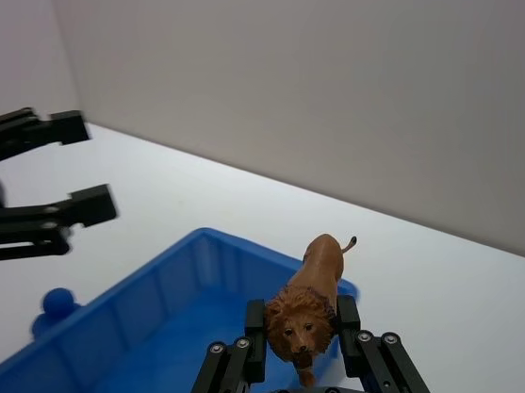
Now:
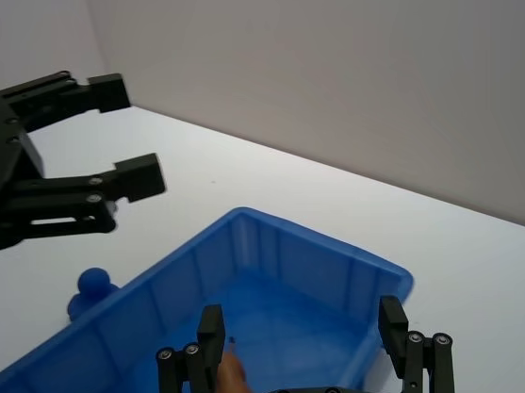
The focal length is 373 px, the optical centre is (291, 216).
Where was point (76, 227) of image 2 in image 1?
[34, 250]
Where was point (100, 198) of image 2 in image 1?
[55, 225]
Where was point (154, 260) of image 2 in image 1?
[120, 280]
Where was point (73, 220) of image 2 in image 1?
[31, 244]
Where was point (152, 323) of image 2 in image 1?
[114, 340]
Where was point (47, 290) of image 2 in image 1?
[12, 312]
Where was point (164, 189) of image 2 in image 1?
[115, 215]
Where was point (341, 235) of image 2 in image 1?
[302, 252]
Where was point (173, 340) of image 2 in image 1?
[136, 356]
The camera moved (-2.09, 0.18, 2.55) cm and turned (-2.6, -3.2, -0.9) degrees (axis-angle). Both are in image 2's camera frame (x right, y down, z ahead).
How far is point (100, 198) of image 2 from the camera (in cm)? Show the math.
Match in image 1: (55, 225)
Lens distortion: small
Without the rotation = (55, 225) rotated by (2.6, 3.2, 0.9) degrees = (83, 205)
Disparity in x = 83 - 100 = -17 px
Pixels from centre = 83 - 291 = -208 px
Depth = (focal length · move right - pixels from centre · move ahead) / disparity = (373 · (-2.09) - (-208) · 2.55) / (-17) = (-779.57 - (-530.4)) / (-17) = -249.17 / (-17) = 14.7 cm
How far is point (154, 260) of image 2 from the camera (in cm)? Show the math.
Match in image 1: (120, 280)
Lens distortion: small
Without the rotation = (120, 280) rotated by (2.6, 3.2, 0.9) degrees = (145, 259)
Disparity in x = 145 - 154 = -9 px, too small to triangulate
Estimated depth ≈ 41.2 cm
